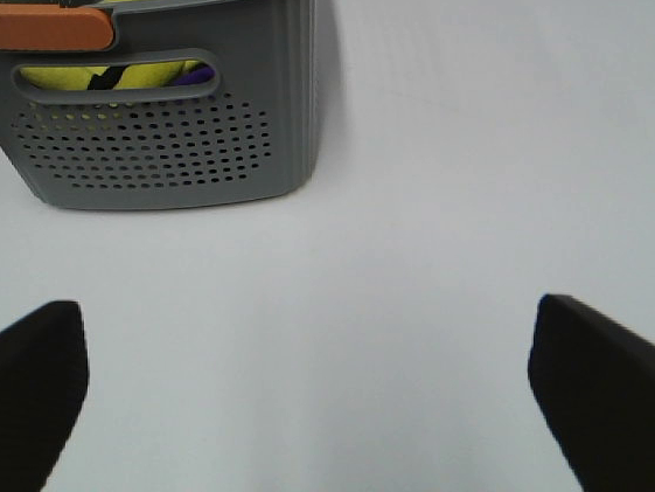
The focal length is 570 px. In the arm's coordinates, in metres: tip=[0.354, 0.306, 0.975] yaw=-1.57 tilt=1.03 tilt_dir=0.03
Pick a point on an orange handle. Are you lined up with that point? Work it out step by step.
Orange handle: at (18, 27)
Spot straight below the gripper: below the picture
Offset right in the picture ≈ -0.140 m
Offset up in the picture ≈ 0.181 m
Picture right, in the arm's axes = (cos(yaw), sin(yaw)) = (cos(-1.57), sin(-1.57)) = (0.001, -1.000)
Picture up, in the arm's axes = (-sin(yaw), cos(yaw)) = (1.000, 0.001)
Move = offset right × picture right + offset up × picture up = -0.140 × (0.001, -1.000) + 0.181 × (1.000, 0.001) = (0.181, 0.140) m
Goal = tip + move = (0.354, 0.306) + (0.181, 0.140) = (0.535, 0.446) m
Distance to move = √(0.181² + 0.140²) = 0.229 m
Lined up (within 0.02 m)? 0.229 ≥ 0.02, so no
